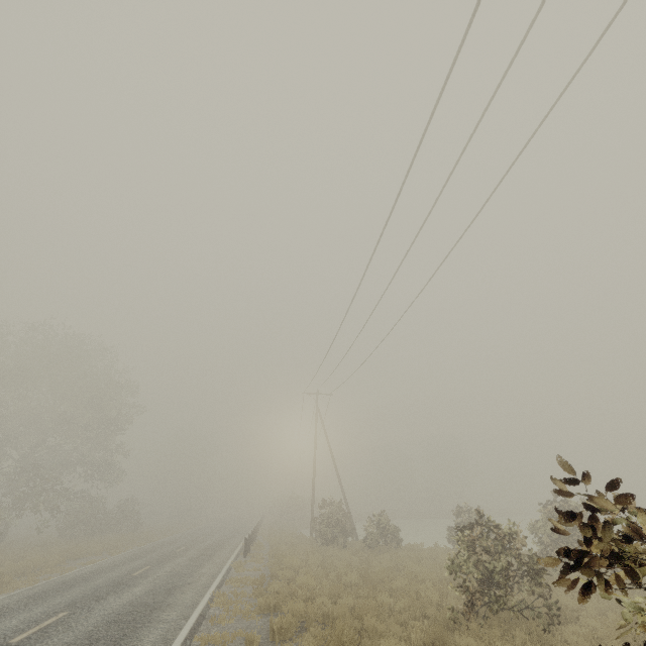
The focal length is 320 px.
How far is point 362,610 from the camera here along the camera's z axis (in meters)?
8.21

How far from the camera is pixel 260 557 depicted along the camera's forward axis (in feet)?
59.6

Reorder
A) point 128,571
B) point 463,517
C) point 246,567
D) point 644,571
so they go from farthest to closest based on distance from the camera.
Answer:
point 463,517 → point 246,567 → point 128,571 → point 644,571

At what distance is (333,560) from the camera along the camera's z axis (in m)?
15.6

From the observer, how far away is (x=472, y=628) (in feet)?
22.6

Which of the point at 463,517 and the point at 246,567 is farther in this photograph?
the point at 463,517

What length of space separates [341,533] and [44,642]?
16983 millimetres

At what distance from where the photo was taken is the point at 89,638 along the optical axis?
7383 millimetres

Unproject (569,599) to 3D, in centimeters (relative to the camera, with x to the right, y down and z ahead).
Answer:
(686, 767, 898)

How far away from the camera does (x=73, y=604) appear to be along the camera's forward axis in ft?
32.4

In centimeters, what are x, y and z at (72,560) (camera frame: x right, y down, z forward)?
(-1528, 1448, 1967)

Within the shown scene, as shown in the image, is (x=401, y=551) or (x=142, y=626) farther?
(x=401, y=551)

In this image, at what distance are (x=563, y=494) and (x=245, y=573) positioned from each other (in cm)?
1701

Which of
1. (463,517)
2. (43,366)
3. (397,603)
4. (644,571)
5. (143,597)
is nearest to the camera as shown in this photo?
(644,571)

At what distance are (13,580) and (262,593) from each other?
12035mm

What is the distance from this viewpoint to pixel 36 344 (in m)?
31.7

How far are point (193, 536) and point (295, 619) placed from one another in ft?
85.4

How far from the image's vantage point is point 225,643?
7.45 m

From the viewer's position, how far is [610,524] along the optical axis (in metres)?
2.13

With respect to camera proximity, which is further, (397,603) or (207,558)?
(207,558)
